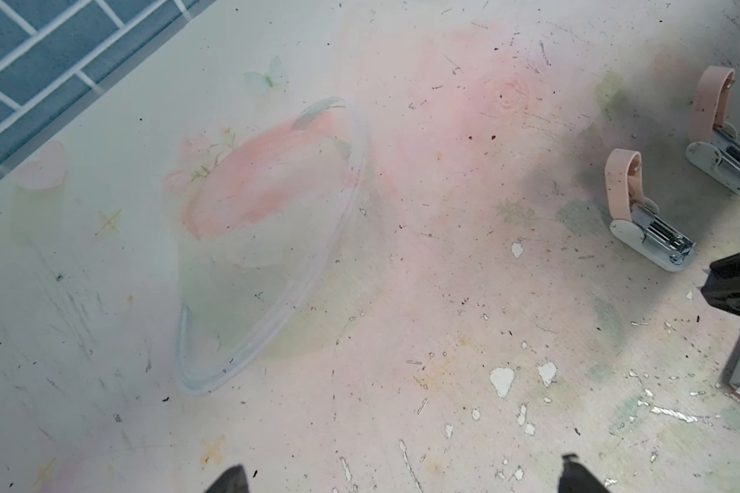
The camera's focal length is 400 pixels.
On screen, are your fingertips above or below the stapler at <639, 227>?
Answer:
below
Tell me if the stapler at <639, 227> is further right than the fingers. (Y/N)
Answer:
Y
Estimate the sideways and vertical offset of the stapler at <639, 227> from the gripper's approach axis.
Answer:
right 190 millimetres; down 36 millimetres
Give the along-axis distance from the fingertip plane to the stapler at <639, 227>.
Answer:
223 millimetres
